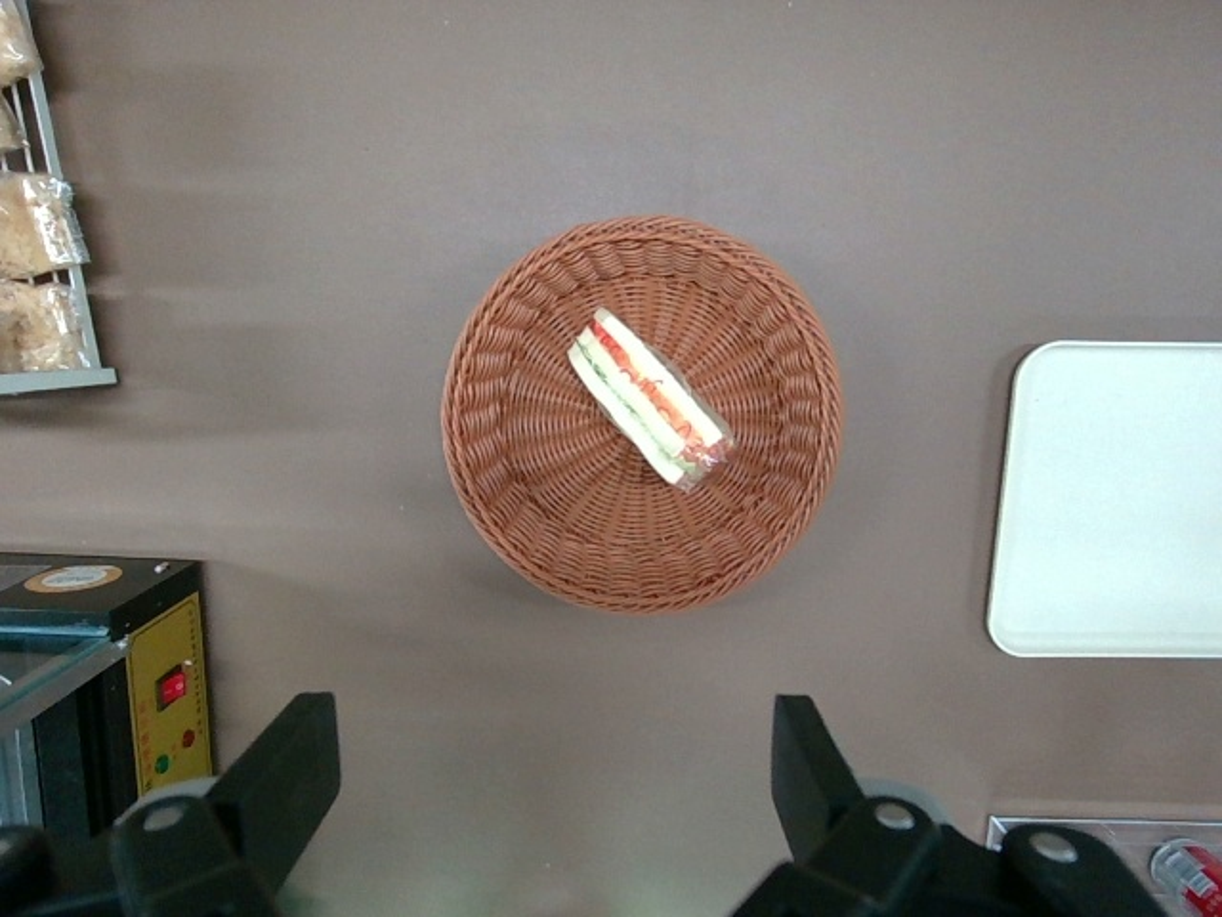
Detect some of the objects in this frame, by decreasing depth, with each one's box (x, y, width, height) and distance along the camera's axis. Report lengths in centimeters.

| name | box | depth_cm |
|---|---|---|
| white tray | [987, 342, 235, 315] | 61.3 |
| brown wicker basket | [441, 216, 401, 397] | 59.5 |
| bagged bread | [0, 281, 88, 92] | 54.3 |
| gray metal rack | [0, 0, 116, 395] | 54.1 |
| wrapped sandwich | [569, 308, 164, 183] | 49.5 |

